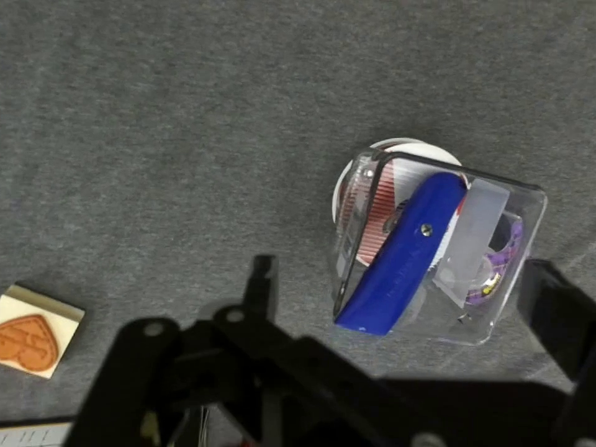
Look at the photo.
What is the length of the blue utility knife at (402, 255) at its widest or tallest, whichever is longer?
Probably 10.8 cm.

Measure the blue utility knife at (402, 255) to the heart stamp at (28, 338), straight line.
25.7 cm or so.

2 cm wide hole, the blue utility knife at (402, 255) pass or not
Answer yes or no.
No

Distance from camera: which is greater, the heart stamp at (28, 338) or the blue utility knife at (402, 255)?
That's the heart stamp.

